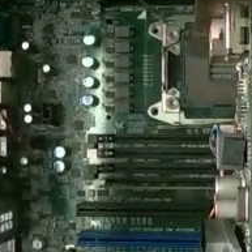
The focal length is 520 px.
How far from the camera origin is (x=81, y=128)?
14.33 inches

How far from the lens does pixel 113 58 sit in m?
0.361

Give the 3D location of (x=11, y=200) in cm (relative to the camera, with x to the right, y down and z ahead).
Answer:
(-7.7, 5.1, 36.2)

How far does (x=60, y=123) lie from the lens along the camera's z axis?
0.369m

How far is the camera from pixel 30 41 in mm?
374

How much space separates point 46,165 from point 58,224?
0.042 meters

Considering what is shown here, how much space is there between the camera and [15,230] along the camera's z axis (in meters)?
0.364

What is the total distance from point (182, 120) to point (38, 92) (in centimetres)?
10.2

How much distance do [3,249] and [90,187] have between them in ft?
0.228

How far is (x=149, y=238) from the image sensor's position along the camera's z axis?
350mm

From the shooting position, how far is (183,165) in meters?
0.348

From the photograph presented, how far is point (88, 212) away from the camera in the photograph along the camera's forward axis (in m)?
0.353

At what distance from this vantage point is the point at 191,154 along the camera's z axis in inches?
13.69

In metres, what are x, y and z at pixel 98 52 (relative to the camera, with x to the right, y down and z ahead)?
(-0.018, -0.050, 0.364)

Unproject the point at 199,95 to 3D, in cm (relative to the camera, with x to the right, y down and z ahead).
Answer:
(5.0, -2.0, 34.8)
